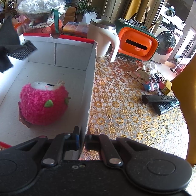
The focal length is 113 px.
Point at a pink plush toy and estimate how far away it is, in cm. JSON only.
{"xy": [44, 103], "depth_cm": 16.8}
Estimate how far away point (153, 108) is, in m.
0.31
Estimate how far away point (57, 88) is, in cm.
19.2
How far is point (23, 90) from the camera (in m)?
0.18
